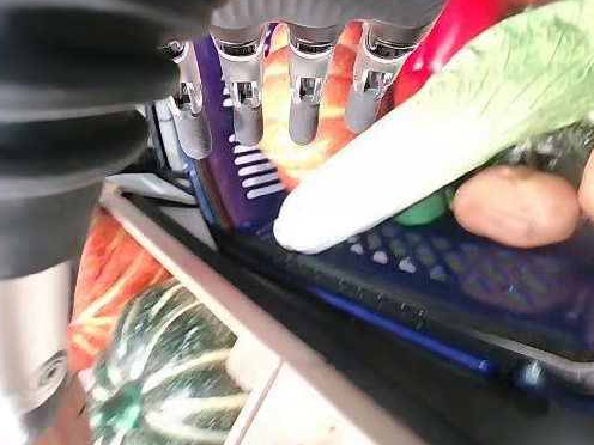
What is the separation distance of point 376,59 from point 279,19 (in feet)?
0.172

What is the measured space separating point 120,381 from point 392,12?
1.437 feet

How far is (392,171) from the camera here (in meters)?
0.317

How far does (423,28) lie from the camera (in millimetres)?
106

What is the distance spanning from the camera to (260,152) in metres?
0.497

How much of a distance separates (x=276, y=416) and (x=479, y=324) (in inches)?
6.96

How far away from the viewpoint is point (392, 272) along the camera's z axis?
0.366 meters

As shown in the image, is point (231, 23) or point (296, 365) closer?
point (231, 23)

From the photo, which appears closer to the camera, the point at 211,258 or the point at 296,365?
the point at 296,365

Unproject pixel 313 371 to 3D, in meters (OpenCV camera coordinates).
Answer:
(0.012, 0.119, 0.297)

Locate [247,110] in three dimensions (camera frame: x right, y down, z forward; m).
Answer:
(-0.021, -0.046, 0.157)

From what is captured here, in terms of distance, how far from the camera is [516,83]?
26.0 centimetres

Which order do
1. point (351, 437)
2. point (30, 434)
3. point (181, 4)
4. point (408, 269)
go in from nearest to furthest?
point (181, 4)
point (30, 434)
point (351, 437)
point (408, 269)

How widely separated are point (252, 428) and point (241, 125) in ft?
0.839

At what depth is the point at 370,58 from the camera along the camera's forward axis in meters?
0.136

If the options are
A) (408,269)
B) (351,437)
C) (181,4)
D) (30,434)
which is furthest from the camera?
(408,269)

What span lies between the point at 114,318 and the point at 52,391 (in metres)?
0.421

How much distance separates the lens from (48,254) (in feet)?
0.204

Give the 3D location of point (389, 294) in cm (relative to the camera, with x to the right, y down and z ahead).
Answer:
(8.3, 6.6, 34.4)

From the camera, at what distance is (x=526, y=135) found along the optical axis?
0.288m

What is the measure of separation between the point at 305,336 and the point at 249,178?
0.240 m

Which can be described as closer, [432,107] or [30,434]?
[30,434]

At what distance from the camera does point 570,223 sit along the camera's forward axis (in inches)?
12.30
